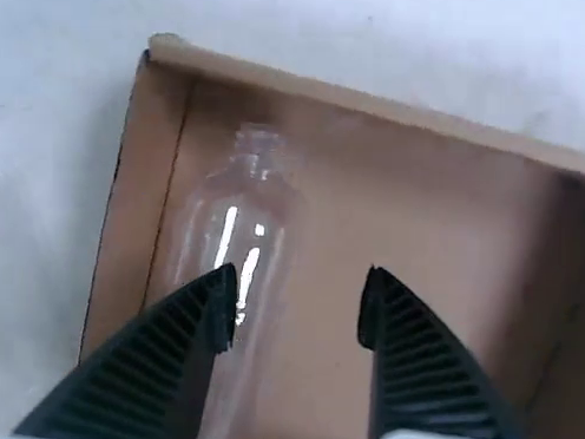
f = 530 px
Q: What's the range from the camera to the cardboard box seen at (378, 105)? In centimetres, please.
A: 13.1 centimetres
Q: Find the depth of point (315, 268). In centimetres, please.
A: 20.3 centimetres
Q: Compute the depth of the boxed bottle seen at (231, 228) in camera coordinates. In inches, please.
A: 7.9 inches
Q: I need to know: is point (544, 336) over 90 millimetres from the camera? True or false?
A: True
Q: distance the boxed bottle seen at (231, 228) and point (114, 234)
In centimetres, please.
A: 4.8 centimetres
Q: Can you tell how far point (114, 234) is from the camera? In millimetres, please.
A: 164 millimetres
